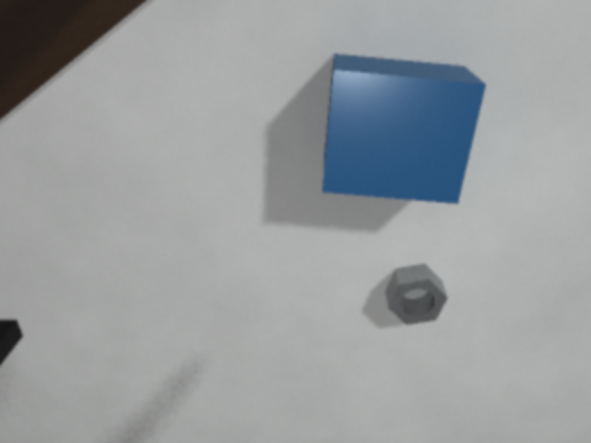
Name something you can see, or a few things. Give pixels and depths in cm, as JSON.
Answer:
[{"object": "nut", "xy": [419, 305], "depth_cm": 24.8}, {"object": "block", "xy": [399, 128], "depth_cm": 17.6}]

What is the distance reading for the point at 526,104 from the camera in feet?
0.655

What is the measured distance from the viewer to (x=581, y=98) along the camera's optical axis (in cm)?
19.7

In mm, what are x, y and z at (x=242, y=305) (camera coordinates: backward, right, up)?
(-263, -27, -44)

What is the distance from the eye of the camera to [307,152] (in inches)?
8.57

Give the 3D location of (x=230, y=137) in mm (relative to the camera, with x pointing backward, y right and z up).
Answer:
(-217, -29, 37)

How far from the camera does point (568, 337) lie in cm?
26.0

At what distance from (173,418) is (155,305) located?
0.087 m

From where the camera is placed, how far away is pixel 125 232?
9.65 inches

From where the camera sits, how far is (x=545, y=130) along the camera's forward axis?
0.205 m

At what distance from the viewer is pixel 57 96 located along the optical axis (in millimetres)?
213

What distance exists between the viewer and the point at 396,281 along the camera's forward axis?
238 millimetres
